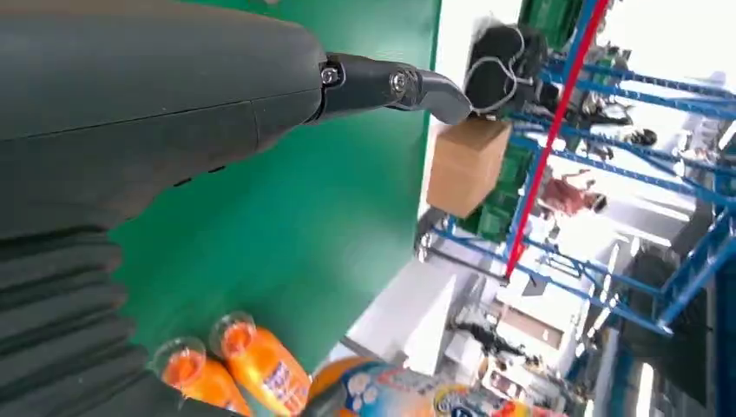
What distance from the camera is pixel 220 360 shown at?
468mm

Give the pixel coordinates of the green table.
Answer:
(296, 226)

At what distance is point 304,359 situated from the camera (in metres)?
0.684
